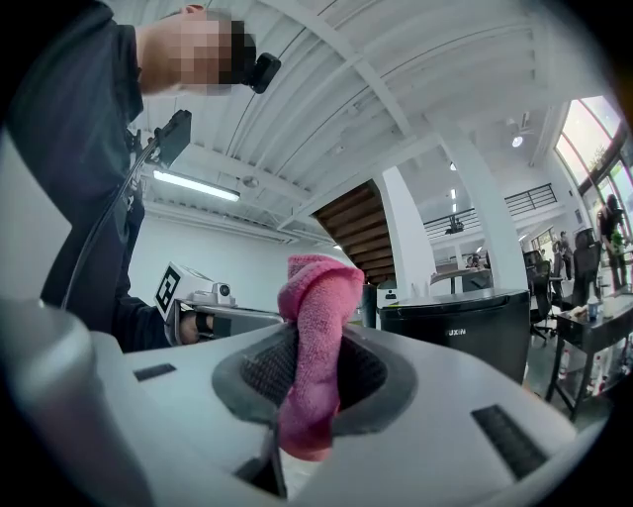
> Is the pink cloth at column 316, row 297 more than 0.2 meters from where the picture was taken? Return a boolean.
False
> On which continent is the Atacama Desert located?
South America
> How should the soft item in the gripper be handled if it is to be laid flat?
Unroll it and smooth it out.
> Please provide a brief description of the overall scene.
The photo shows a bright indoor workspace with a white beamed ceiling, tall windows and office chairs in the background. In the foreground, a soft item is held in the gripper, while a person in dark clothing stands at the left.
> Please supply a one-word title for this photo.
Workshop
